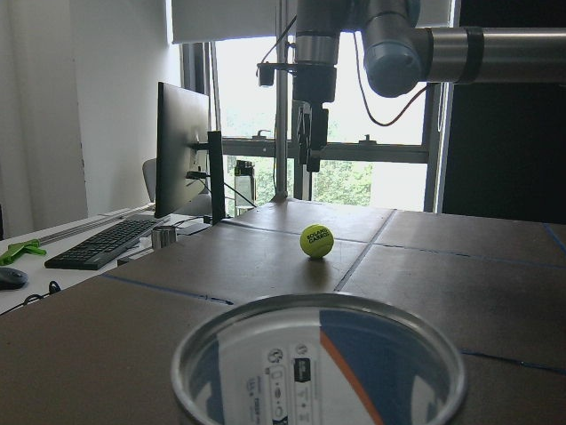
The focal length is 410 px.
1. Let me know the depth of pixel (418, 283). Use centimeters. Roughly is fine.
approx. 71 centimeters
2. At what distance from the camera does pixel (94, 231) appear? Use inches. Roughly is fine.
approx. 54 inches
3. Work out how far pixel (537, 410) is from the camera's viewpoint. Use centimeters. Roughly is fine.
approx. 39 centimeters
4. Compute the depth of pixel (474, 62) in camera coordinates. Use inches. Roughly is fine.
approx. 24 inches
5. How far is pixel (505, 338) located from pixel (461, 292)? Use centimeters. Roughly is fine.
approx. 14 centimeters
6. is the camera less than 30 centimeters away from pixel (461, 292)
no
